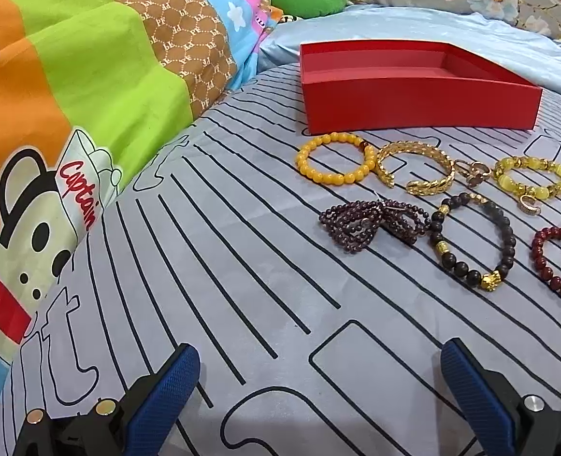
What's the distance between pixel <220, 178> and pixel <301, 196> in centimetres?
7.3cm
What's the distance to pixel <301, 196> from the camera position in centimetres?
19.8cm
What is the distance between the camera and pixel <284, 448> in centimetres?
9.1cm
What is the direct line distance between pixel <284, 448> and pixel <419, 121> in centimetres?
26.1cm
